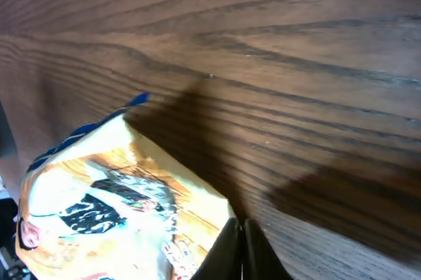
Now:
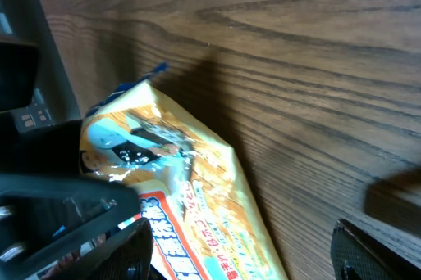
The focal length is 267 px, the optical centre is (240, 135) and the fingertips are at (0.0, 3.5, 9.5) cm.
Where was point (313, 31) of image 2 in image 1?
[378, 64]
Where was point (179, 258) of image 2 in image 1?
out of view
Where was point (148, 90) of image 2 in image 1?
[123, 129]
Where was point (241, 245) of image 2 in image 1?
out of view
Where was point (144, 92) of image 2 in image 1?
[117, 133]
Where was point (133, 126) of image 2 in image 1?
[96, 178]
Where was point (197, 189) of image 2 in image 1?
[186, 254]
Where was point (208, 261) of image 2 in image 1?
out of view
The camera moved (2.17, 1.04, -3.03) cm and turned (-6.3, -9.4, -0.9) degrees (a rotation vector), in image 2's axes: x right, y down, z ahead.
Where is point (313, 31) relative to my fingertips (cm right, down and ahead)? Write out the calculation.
In image 1: (378, 64)
Lens distortion: small
With the camera's turn undone = (378, 64) rotated by (6.3, 9.4, 0.9) degrees = (448, 24)
Shift in x = 448 - 313 = 135 px
Pixels from centre = 448 - 240 = 208 px
Depth = (focal length * move right - pixels from centre * move ahead) / shift = (267 * 2.17 - 208 * (-3.03)) / 135 = (579.39 - (-630.24)) / 135 = 1209.63 / 135 = 9.0 cm
Right of the camera = (x - centre x) * depth / focal length = (313 - 240) * 9.0 / 267 = 2.5 cm
Down from the camera = (y - centre y) * depth / focal length = (31 - 135) * 9.0 / 267 = -3.5 cm
From the fingertips = (right, down, depth) - fingertips = (2.5, -3.5, 9.0) - (0.0, 3.5, 9.5) = (2.5, -7.0, -0.5) cm
Would closing now pinch that exact spot? no
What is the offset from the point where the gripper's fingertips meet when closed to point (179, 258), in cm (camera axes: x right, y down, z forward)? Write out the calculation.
In image 1: out of view, so can't triangulate
Depth: about 17.5 cm
Right of the camera = (x - centre x) * depth / focal length = (179 - 240) * 17.5 / 267 = -4.0 cm
Down from the camera = (y - centre y) * depth / focal length = (258 - 135) * 17.5 / 267 = 8.1 cm
From the fingertips = (right, down, depth) - fingertips = (-4.0, 8.1, 17.5) - (0.0, 3.5, 9.5) = (-4.0, 4.6, 8.0) cm
Would closing now pinch that exact spot? no
